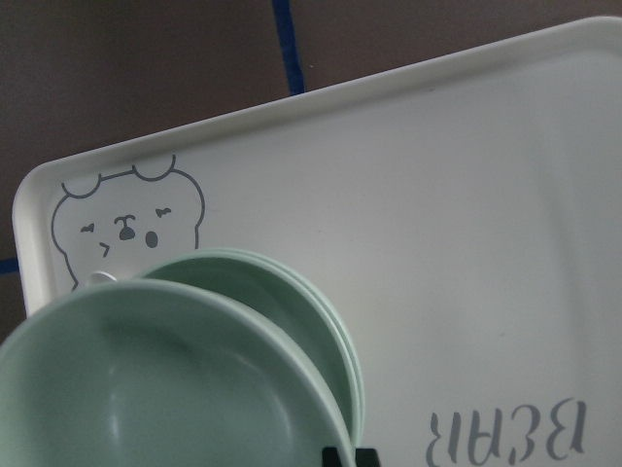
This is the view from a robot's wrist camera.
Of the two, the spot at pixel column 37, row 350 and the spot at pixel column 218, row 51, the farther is the spot at pixel column 218, row 51.
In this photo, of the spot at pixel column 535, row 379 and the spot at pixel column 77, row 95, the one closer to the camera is the spot at pixel column 535, row 379.
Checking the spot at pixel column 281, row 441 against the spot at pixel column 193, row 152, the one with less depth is the spot at pixel column 281, row 441.
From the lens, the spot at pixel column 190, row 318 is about 0.19 m away.
